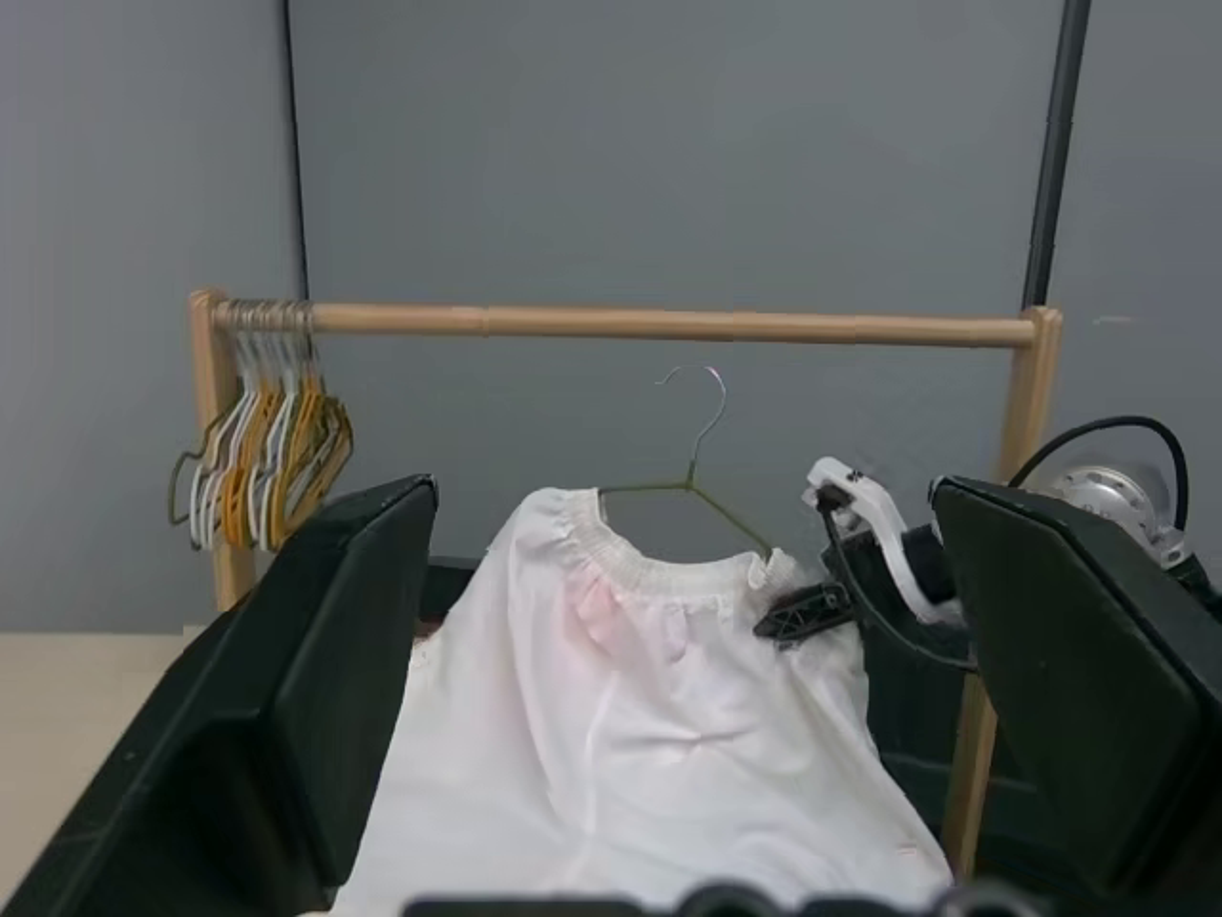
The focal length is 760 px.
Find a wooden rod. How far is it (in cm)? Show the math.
Location: (333, 316)
Endpoints: (313, 316), (1033, 333)
Apparent span = sqrt((1033 - 313)^2 + (333 - 316)^2) = 720 px
True span ≈ 59.9 cm
Depth = focal length * true span / apparent span = 760 * 59.9 / 720 = 63.2 cm
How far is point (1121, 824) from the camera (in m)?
0.066
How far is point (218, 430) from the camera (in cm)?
65.8
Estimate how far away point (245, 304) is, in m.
0.670
